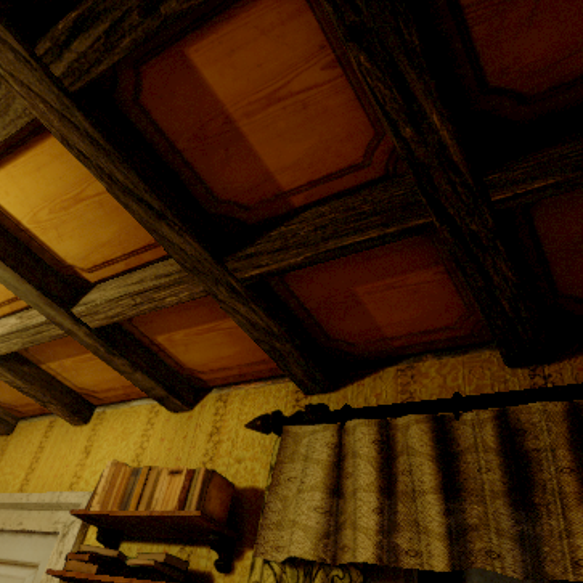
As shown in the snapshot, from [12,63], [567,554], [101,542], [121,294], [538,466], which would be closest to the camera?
[12,63]

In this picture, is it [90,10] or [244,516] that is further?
[244,516]

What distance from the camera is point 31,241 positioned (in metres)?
2.00

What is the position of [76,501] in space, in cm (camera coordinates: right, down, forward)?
(-115, 112, 262)

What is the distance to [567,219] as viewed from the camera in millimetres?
1610

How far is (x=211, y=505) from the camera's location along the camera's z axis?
202cm

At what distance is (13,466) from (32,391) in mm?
765

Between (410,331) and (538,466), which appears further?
(410,331)

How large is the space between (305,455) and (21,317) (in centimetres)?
152

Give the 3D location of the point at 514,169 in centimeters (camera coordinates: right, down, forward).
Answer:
(55, -31, 137)

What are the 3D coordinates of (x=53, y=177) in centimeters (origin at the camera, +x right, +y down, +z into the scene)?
(-84, -40, 171)

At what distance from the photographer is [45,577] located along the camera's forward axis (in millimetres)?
2469

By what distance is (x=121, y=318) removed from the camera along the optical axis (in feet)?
7.02

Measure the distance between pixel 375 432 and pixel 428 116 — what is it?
1087 mm

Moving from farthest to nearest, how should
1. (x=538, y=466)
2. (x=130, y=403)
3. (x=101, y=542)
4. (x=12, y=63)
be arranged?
1. (x=130, y=403)
2. (x=101, y=542)
3. (x=538, y=466)
4. (x=12, y=63)

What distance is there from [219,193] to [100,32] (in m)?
0.62

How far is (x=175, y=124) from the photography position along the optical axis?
59.0 inches

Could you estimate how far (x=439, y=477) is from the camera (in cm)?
167

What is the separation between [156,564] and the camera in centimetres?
192

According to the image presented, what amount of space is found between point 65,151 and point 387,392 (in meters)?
1.55

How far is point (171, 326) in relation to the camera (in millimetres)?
2339

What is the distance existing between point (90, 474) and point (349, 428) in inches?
66.1

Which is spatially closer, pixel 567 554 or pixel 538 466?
pixel 567 554
